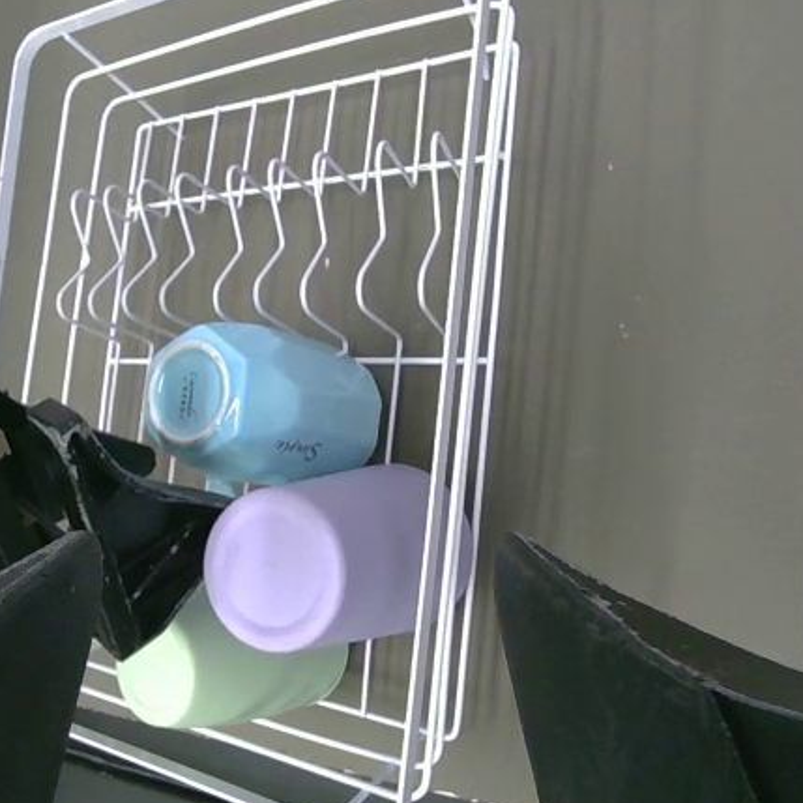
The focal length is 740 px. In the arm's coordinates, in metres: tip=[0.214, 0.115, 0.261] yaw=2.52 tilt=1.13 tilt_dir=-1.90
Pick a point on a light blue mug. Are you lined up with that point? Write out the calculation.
Light blue mug: at (253, 403)
Where the gripper would land if it went straight down: (572, 563)
Error right in the picture: about -0.099 m
Error up in the picture: about 0.066 m
Picture right, in the arm's axes = (cos(yaw), sin(yaw)) = (cos(2.52), sin(2.52)) = (-0.813, 0.582)
Picture up, in the arm's axes = (-sin(yaw), cos(yaw)) = (-0.582, -0.813)
Move = error right * picture right + error up * picture up = -0.099 * (-0.813, 0.582) + 0.066 * (-0.582, -0.813) = (0.042, -0.111) m
Goal = tip + move = (0.214, 0.115) + (0.042, -0.111) = (0.256, 0.004) m
Length of the move = sqrt(0.042^2 + (-0.111)^2) = 0.119 m
Lined up (within 0.02 m)? 0.119 >= 0.02, so no
